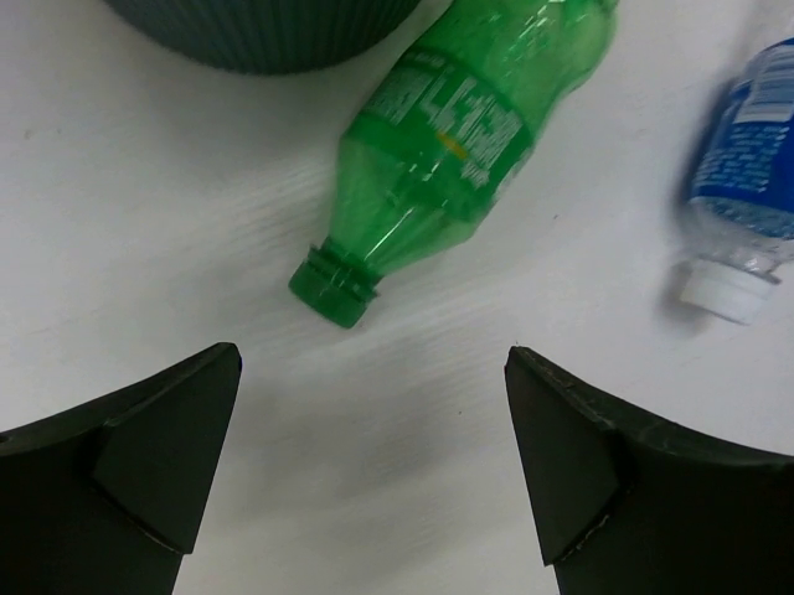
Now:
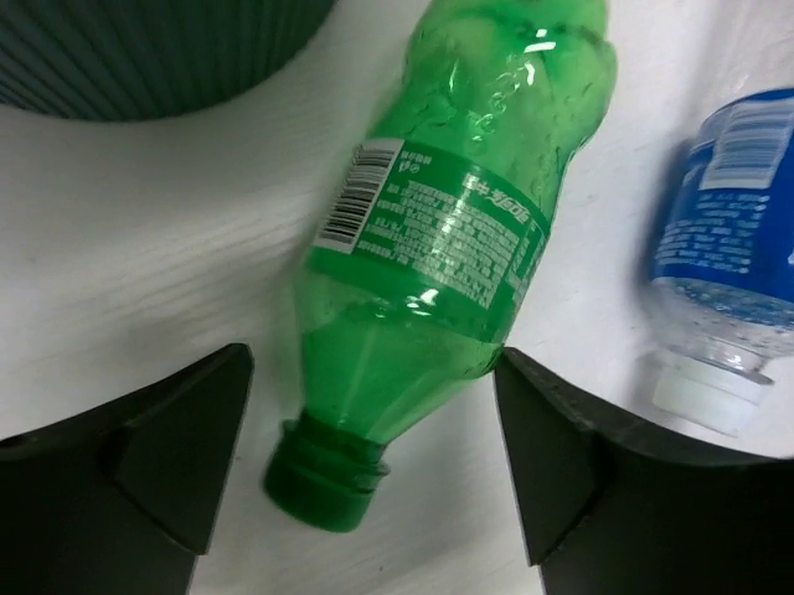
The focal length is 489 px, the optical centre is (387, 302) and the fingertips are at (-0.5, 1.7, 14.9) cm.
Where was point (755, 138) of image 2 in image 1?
[787, 77]
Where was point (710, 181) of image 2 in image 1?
[743, 115]
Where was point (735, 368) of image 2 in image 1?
[751, 270]
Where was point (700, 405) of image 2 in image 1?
[719, 299]
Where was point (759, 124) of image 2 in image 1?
[791, 66]
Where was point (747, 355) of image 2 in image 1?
[762, 259]
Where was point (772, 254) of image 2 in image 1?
[786, 176]
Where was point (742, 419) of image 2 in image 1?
[752, 310]
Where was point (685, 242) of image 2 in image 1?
[717, 167]
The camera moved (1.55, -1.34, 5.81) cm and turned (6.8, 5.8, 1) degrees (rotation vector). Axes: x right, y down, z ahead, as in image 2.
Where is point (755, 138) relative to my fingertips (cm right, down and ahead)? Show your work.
In image 1: (787, 77)
Lens distortion: small
Without the rotation = (787, 77) rotated by (-6.8, -5.8, -1) degrees = (693, 151)
Parallax in x = 693 - 755 = -62 px
Pixels from centre = 693 - 387 = 306 px
Depth = (focal length · move right - pixels from centre · move ahead) / parallax = (489 · 1.55 - 306 · 5.81) / (-62) = (757.95 - 1777.86) / (-62) = -1019.91 / (-62) = 16.5 cm
Right of the camera ≈ 12.6 cm
Down from the camera ≈ -5.6 cm
Offset = (right, down, depth) - fingertips = (12.6, -5.6, 16.5) - (-0.5, 1.7, 14.9) = (13.1, -7.3, 1.6) cm
If I closed now, would that point be between the fingertips? no
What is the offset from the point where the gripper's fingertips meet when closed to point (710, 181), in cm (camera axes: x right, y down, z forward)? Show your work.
In image 1: (743, 115)
Lens distortion: small
Without the rotation = (743, 115) rotated by (-6.8, -5.8, -1) degrees = (659, 183)
Parallax in x = 659 - 710 = -51 px
Pixels from centre = 659 - 387 = 272 px
Depth = (focal length · move right - pixels from centre · move ahead) / parallax = (489 · 1.55 - 272 · 5.81) / (-51) = (757.95 - 1580.32) / (-51) = -822.37 / (-51) = 16.1 cm
Right of the camera ≈ 10.8 cm
Down from the camera ≈ -4.0 cm
Offset = (right, down, depth) - fingertips = (10.8, -4.0, 16.1) - (-0.5, 1.7, 14.9) = (11.3, -5.7, 1.2) cm
If I closed now, would that point be between the fingertips? no
